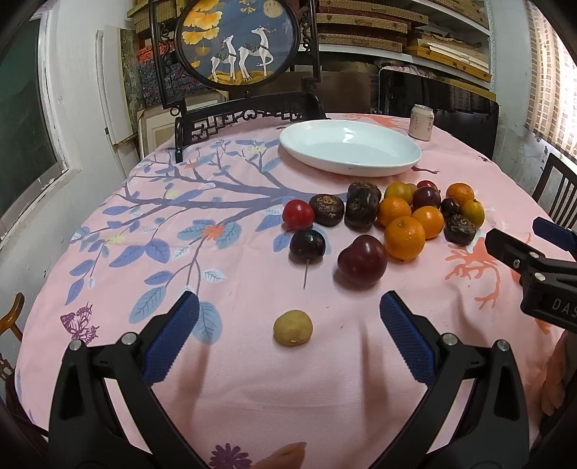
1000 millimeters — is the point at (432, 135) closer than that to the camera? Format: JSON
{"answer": true}
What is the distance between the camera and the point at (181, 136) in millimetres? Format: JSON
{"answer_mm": 419}
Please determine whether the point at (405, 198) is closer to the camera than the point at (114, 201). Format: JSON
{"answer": true}
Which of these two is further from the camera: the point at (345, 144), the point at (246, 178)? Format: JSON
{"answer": "point at (345, 144)"}
